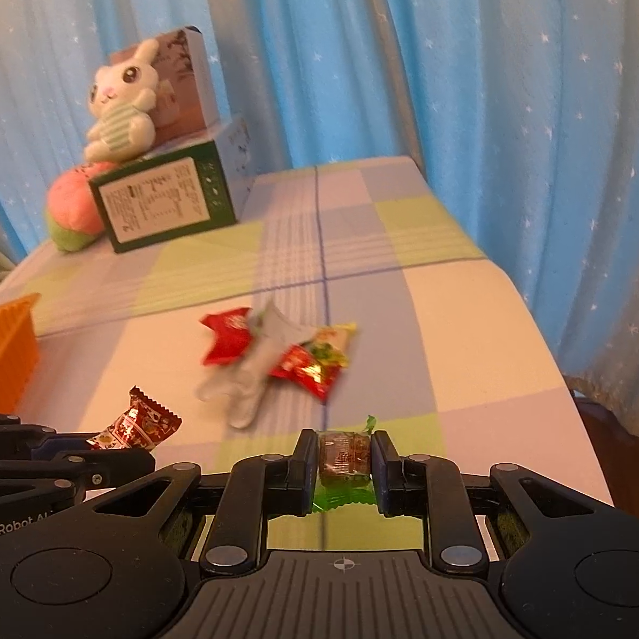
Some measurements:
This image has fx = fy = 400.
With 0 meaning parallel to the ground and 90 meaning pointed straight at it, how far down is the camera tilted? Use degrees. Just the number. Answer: 38
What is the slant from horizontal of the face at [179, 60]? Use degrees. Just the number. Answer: 87
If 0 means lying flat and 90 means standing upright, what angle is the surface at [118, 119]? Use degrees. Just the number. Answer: 64
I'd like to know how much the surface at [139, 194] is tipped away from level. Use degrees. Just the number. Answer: 86
